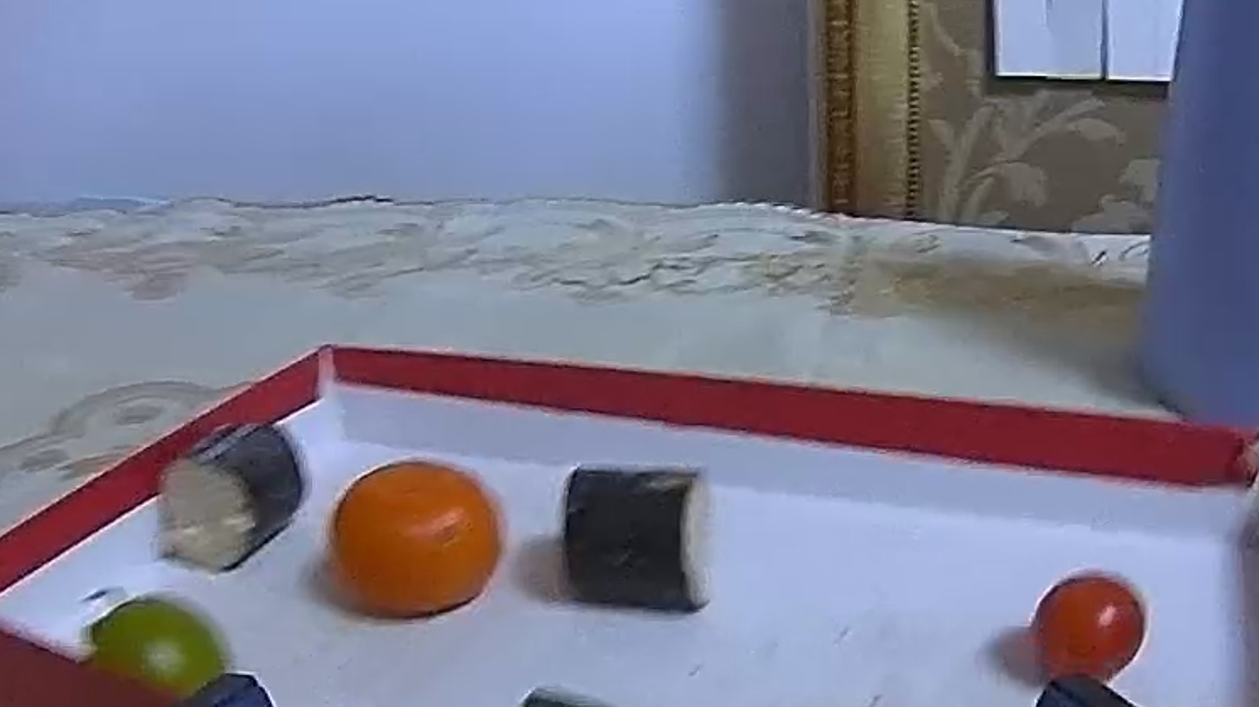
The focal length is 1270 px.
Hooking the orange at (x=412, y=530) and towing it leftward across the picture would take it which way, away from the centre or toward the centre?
away from the centre
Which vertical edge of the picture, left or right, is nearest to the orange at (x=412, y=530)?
left
